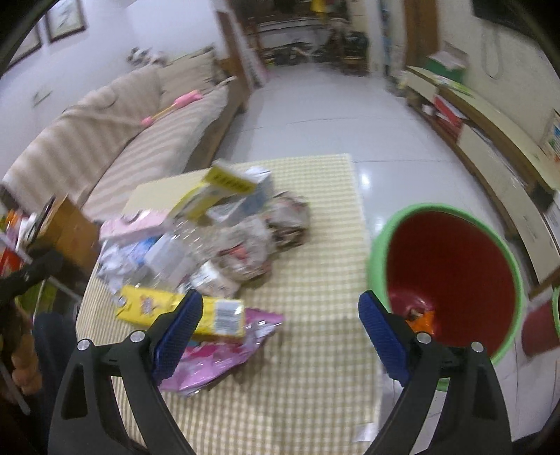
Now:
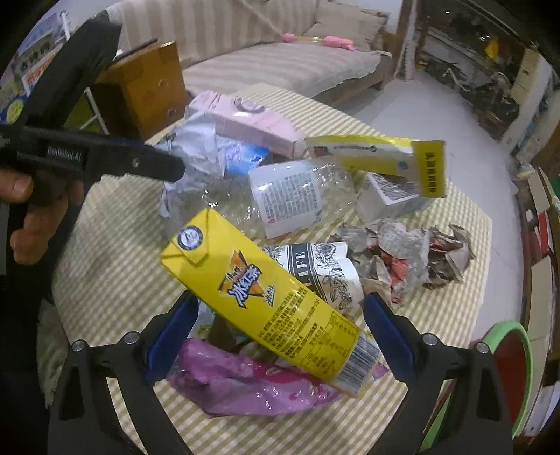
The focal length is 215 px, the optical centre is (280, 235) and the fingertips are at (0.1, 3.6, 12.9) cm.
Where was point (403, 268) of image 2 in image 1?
[241, 250]
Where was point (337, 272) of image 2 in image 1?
[206, 278]
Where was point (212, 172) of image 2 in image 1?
[130, 270]
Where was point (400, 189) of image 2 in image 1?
[230, 204]
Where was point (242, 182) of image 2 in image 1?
[146, 265]
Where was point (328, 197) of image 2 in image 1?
[189, 242]
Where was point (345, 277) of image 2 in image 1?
[211, 278]
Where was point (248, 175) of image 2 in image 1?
[145, 260]
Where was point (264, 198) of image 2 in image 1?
[157, 266]
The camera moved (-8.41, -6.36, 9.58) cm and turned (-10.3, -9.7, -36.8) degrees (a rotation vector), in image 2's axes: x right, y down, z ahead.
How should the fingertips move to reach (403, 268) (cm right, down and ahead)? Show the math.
Match in image 1: (241, 250)
Lens distortion: too large to triangulate
Depth by eye ≈ 13.8 cm
Right of the camera ≈ 9.0 cm
Down from the camera ≈ 2.4 cm
Offset = (right, down, depth) - fingertips = (9.0, 2.4, 13.8) - (0.1, 3.6, 12.9) = (8.9, -1.2, 0.9) cm
Between the fingers? no
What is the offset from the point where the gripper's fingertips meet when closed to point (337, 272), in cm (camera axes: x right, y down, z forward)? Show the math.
Match in image 1: (206, 278)
Lens distortion: too large to triangulate
Depth by eye ≈ 14.6 cm
Right of the camera ≈ 4.0 cm
Down from the camera ≈ 2.6 cm
Offset = (right, down, depth) - fingertips = (4.0, 2.6, 14.6) - (0.1, 3.6, 12.9) = (3.9, -1.0, 1.7) cm
Between the fingers? no
